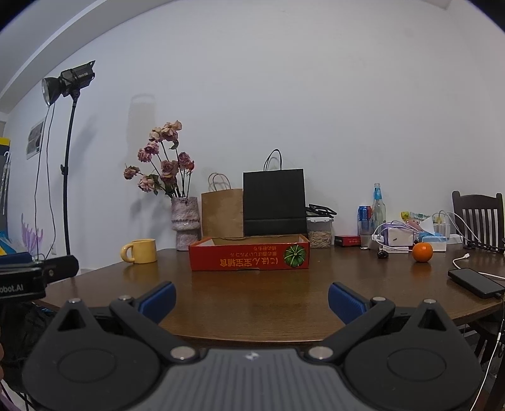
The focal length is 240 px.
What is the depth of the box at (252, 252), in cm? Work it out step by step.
True size ≈ 32.1 cm
Opposite edges: (189, 255), (309, 251)
Size in the image = √((309 − 189)² + (255 − 251)²) = 120 px
Depth = focal length × true size / size in the image = 240 × 32.1 / 120 = 64.2 cm
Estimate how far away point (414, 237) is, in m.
0.68
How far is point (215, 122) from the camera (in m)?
1.06
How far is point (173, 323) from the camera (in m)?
0.31
